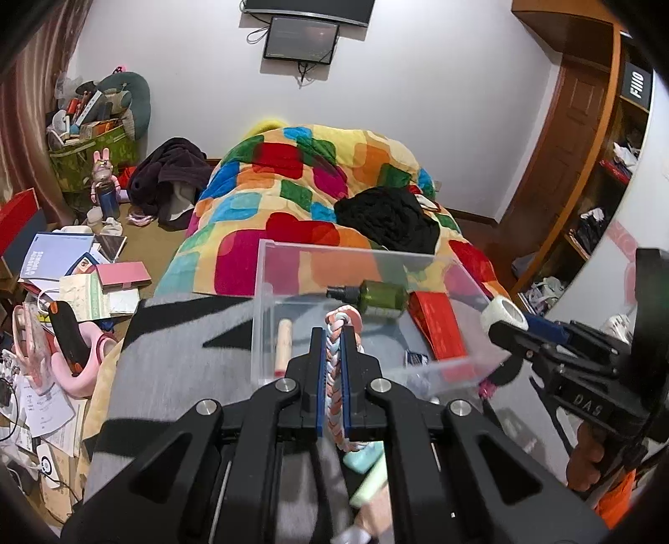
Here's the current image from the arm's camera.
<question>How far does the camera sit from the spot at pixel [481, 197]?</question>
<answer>207cm</answer>
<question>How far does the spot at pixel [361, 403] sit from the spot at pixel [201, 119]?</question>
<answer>179cm</answer>
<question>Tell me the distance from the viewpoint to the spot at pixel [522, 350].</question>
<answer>13cm</answer>
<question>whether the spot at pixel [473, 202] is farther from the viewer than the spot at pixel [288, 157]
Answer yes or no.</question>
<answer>yes</answer>
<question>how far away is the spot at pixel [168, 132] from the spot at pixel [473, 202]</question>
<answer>256cm</answer>
